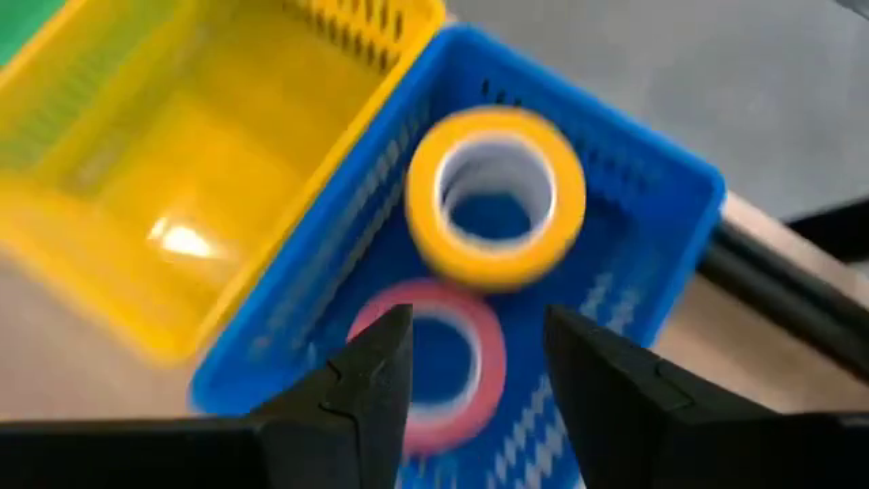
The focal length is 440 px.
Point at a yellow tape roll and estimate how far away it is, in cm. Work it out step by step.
Pixel: (493, 151)
Opposite edges: (495, 107), (495, 290)
Apparent span = 290 - 107 = 183 px
True span ≈ 6.3 cm
Distance from the camera = focal length * true span / apparent span = 440 * 6.3 / 183 = 15.1 cm
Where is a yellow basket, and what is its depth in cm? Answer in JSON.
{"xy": [188, 106], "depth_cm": 20.4}
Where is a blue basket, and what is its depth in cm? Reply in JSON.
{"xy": [656, 190], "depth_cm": 16.5}
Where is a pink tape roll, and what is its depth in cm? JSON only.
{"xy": [441, 425], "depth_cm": 15.6}
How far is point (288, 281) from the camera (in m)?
0.142
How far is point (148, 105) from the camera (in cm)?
19.2
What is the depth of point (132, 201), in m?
0.196
